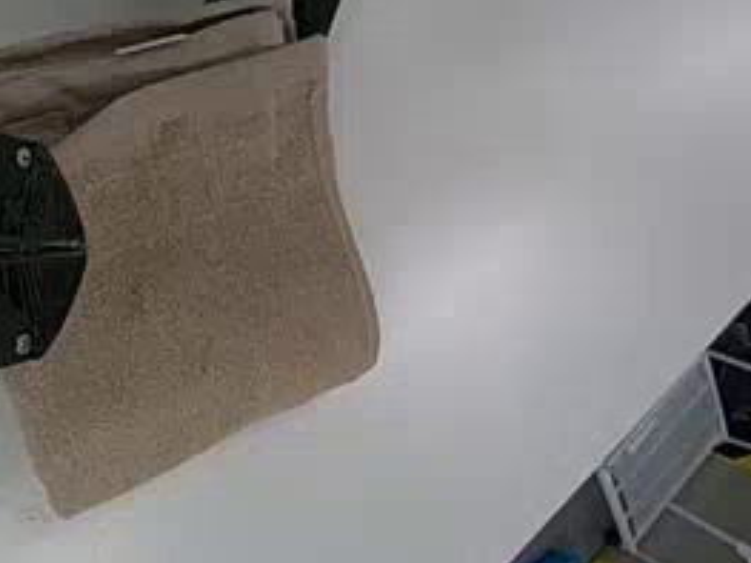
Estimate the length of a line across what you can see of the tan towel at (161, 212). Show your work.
True size ≈ 17.7 cm
Endpoints: (94, 52), (249, 421)
Apparent size = √((249 − 94)² + (421 − 52)²) = 400 px
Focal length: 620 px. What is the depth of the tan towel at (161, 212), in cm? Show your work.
Distance = focal length × true size ÷ apparent size = 620 × 17.7 ÷ 400 = 27.4 cm
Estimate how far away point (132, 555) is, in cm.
32.8
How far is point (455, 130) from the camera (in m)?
0.39
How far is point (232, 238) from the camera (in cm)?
28.4
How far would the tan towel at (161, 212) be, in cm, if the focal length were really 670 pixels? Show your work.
Distance = focal length × true size ÷ apparent size = 670 × 17.7 ÷ 400 = 29.6 cm
